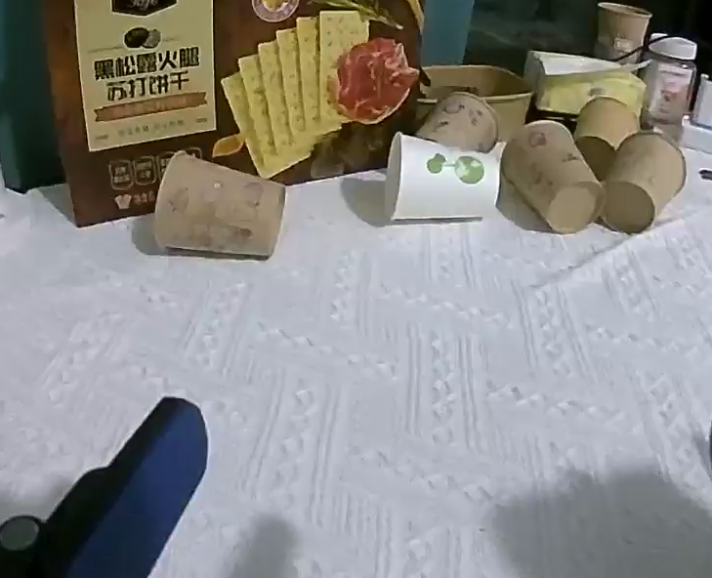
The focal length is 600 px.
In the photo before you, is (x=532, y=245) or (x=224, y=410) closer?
(x=224, y=410)

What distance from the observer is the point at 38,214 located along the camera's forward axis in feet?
1.568

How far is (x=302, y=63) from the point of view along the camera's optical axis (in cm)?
47.6

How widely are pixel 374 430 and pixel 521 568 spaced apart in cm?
10.6

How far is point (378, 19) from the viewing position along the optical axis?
1.581 feet

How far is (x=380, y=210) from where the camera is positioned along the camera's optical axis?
0.505 meters

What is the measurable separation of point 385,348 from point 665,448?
0.575 ft

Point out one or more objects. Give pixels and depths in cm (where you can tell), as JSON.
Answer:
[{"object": "jar", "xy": [669, 81], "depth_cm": 66.2}, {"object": "cracker box", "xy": [239, 52], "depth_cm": 44.7}, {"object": "upright brown cup", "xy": [622, 29], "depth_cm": 66.1}, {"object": "paper bowl", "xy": [483, 86]}, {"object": "white tablecloth", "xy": [464, 345], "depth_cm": 36.8}, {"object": "tissue box", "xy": [581, 81], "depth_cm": 58.6}]

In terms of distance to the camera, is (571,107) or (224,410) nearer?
(224,410)

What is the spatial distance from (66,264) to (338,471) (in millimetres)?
270

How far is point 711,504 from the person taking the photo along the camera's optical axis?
258 millimetres

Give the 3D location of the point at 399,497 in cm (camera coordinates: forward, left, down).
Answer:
(27.7, -1.8, 10.0)

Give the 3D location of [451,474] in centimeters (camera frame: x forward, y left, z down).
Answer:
(28.7, -4.5, 9.3)

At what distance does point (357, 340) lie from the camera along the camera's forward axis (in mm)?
370

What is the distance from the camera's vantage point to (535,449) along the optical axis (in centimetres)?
29.9

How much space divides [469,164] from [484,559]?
1.007 feet

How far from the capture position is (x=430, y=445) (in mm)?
304

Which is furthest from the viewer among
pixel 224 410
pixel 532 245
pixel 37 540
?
pixel 532 245
